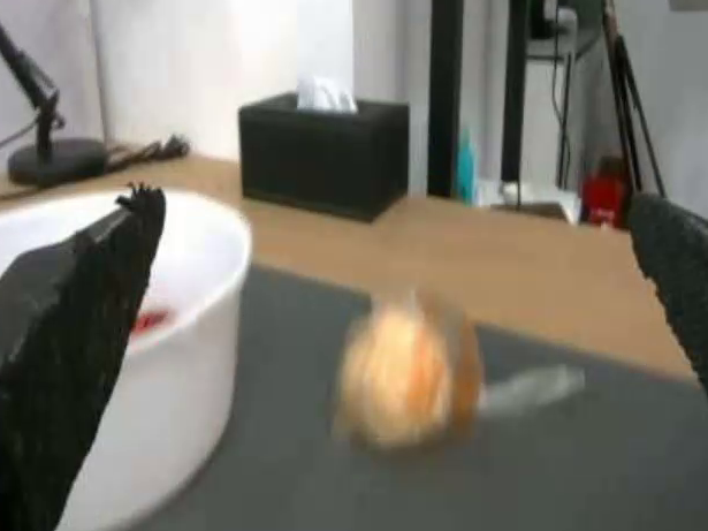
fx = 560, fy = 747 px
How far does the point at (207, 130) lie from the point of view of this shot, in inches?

That's 38.1 in.

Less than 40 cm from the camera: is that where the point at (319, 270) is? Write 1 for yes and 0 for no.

0

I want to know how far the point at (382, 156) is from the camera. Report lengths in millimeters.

Depth: 708 mm.

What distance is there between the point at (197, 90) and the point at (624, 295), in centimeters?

It comes to 71.8 cm.

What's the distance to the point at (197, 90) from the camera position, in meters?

Its depth is about 0.959 m.

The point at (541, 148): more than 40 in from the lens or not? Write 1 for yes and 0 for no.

1

